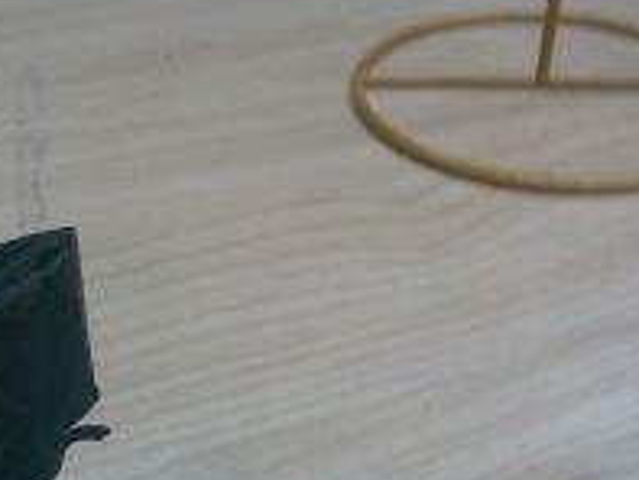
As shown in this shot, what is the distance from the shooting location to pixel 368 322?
0.622 ft

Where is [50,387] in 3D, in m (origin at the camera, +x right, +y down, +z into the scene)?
(-0.031, 0.017, 0.082)

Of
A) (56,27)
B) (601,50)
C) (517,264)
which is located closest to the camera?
(517,264)

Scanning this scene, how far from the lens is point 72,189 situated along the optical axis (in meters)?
0.252

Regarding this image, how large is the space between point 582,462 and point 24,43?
33.4 centimetres

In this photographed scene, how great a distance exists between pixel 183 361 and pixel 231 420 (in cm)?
2.4

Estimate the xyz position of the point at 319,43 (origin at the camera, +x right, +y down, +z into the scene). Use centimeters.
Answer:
(0.0, -9.6, 34.6)

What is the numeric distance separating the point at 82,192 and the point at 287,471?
14.0 cm

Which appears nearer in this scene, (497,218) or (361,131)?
(497,218)

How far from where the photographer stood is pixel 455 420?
0.533 feet

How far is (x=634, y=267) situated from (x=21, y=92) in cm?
26.5

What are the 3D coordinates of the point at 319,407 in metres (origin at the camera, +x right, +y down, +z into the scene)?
(0.000, 0.040, 0.168)

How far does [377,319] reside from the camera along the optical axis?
19.0 centimetres

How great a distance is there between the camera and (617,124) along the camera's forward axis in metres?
0.265

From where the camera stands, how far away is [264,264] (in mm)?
213

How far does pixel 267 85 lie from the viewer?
31.1cm

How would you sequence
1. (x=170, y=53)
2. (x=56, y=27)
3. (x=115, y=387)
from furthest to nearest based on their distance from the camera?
1. (x=56, y=27)
2. (x=170, y=53)
3. (x=115, y=387)

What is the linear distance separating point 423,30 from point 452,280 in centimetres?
18.4

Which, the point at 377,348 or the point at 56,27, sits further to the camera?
the point at 56,27

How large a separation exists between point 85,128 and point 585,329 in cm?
20.7

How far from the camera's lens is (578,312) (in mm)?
187

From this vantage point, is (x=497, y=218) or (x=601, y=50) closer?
(x=497, y=218)

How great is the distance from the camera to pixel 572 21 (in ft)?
1.139
